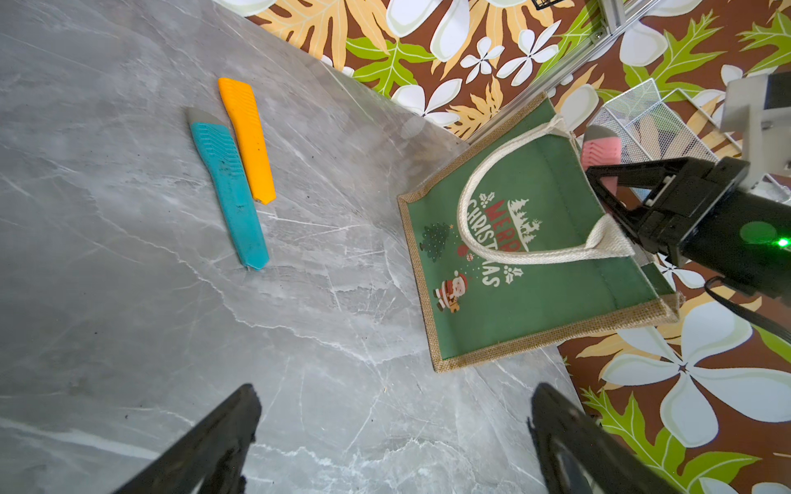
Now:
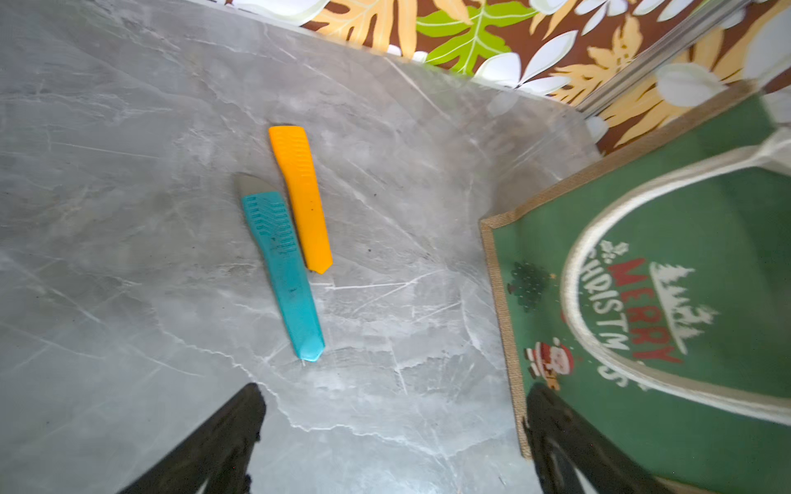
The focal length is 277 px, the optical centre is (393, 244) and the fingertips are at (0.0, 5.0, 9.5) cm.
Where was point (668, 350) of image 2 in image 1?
[520, 251]
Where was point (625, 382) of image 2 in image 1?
[498, 282]
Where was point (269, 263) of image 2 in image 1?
[218, 182]
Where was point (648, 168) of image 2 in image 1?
[501, 142]
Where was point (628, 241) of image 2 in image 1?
[494, 190]
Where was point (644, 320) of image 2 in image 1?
[506, 238]
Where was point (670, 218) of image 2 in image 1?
[515, 171]
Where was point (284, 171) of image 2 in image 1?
[231, 114]
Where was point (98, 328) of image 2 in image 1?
[27, 201]
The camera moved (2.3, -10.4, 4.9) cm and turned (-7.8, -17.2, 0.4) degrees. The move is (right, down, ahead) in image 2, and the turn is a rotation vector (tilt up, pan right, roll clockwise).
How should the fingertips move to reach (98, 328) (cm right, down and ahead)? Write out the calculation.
Same point in image 1: (27, 201)
Lens distortion: small
Without the rotation = (27, 201) rotated by (7.8, 17.2, -0.4) degrees = (188, 180)
Parallax in y = 180 − 328 = -148 px
Pixels from centre = 180 − 244 = -64 px
Depth = (focal length × move down − pixels from centre × move ahead) / parallax = (277 × (-10.4) − (-64) × 4.9) / (-148) = (-2880.8 − (-313.6)) / (-148) = -2567.2 / (-148) = 17.3 cm
Right of the camera ≈ -18.5 cm
Down from the camera ≈ 5.0 cm
From the fingertips = (right, down, depth) − fingertips = (-18.5, 5.0, 17.3) − (0.0, 5.0, 9.5) = (-18.5, 0.0, 7.8) cm
Would the fingertips close on that exact spot? no
